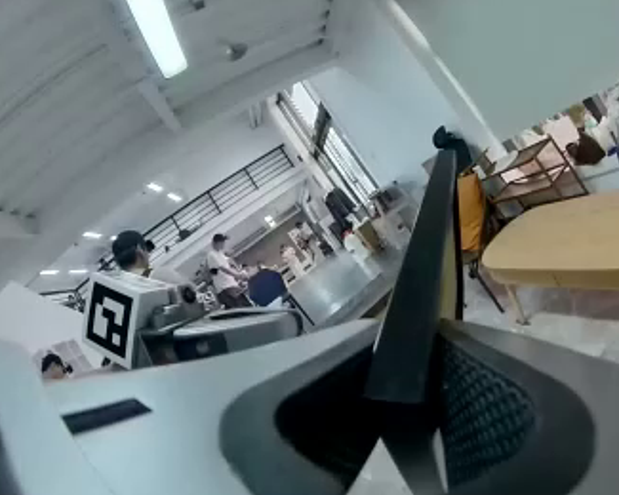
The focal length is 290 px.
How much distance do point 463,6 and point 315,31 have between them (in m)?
1.79

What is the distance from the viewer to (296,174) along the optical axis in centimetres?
434.8

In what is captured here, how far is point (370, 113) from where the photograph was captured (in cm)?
318.9

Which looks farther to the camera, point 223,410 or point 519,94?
point 519,94

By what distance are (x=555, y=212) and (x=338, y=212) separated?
3362 mm

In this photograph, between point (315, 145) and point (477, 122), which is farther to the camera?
point (315, 145)

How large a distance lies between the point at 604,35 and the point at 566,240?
1254 mm

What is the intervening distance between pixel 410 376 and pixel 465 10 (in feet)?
7.85

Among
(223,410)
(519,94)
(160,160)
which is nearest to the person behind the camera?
(223,410)

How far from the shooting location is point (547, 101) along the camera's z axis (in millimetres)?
1325

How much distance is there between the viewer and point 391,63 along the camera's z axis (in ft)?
7.46

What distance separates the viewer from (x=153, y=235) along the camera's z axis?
4374 millimetres

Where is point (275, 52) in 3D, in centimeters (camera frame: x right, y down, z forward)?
(-49.6, -201.8, 275.7)

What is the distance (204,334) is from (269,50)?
3205 mm

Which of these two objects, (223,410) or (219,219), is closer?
(223,410)

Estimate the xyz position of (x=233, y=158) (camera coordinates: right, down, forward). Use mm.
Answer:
(-1171, -1258, 4336)

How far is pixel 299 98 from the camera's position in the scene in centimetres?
418.6

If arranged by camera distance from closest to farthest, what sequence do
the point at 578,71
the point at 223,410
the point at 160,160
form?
1. the point at 223,410
2. the point at 578,71
3. the point at 160,160

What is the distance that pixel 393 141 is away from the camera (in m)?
3.15

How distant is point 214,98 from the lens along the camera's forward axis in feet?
9.34

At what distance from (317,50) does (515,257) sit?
316.0cm

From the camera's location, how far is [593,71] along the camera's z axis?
903mm

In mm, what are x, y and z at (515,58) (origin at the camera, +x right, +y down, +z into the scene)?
(1321, -1278, 1325)
